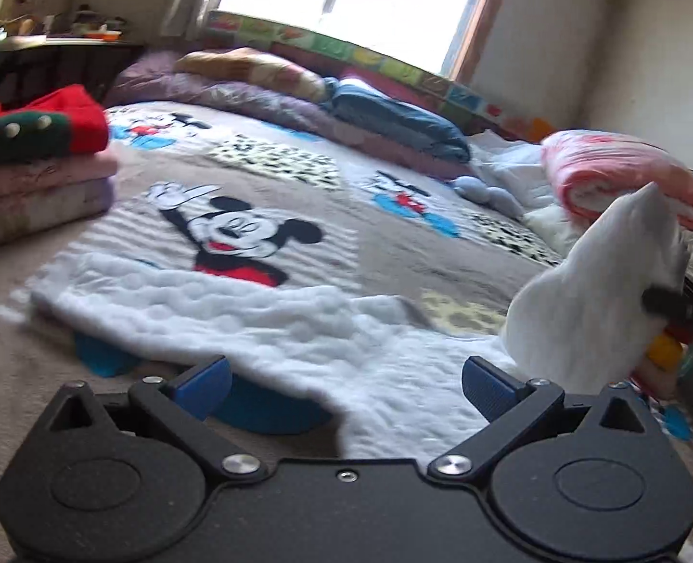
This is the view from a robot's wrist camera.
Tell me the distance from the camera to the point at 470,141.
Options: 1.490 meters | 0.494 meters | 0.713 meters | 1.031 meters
1.490 meters
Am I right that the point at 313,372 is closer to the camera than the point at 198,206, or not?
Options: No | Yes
Yes
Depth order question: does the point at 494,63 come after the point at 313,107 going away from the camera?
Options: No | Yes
Yes
